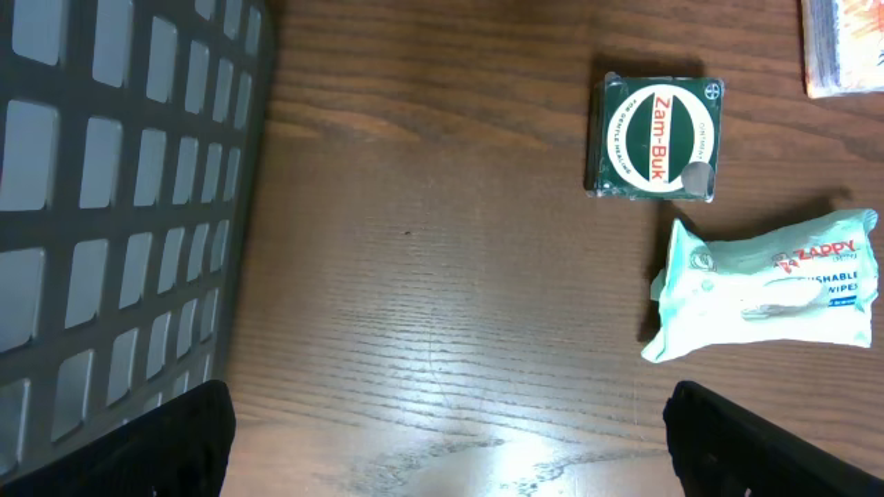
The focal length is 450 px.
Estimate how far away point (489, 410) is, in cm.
28.0
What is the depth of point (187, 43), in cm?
16.8
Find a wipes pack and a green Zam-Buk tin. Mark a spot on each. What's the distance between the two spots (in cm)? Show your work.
Wipes pack: at (781, 285), depth: about 22.4 cm
Green Zam-Buk tin: at (655, 119), depth: about 23.1 cm
Offset in the image plane: about 10.5 cm
Depth offset = 23.1 - 22.4 = 0.7 cm
Distance = sqrt(offset in the image plane^2 + depth offset^2) = sqrt(10.5^2 + 0.7^2) = 10.5 cm
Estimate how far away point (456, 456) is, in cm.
28.4
